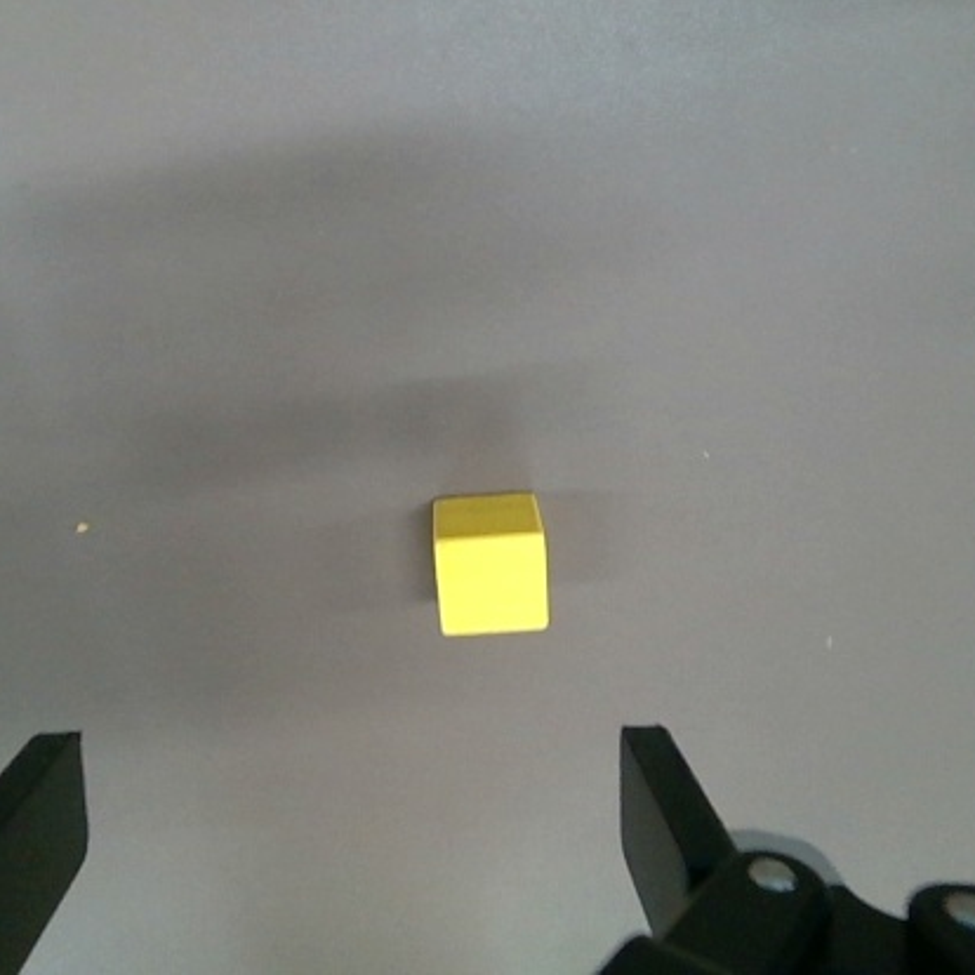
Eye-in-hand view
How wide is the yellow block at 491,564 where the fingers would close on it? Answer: Measured across, the yellow block at 491,564 comes to 5.1 centimetres.
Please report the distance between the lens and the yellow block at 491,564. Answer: Looking through the camera, the yellow block at 491,564 is about 41.1 centimetres away.
